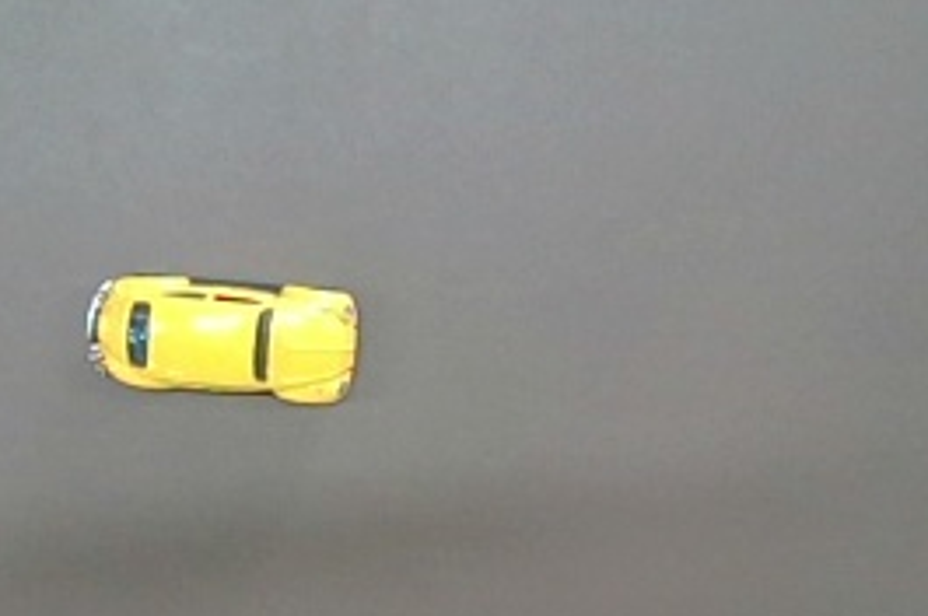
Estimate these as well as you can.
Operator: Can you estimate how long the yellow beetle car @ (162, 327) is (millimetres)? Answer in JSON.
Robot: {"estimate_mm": 110}
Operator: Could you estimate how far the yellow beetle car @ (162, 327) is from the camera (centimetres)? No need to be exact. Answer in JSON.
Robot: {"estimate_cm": 55}
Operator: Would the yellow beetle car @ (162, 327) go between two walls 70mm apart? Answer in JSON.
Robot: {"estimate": true}
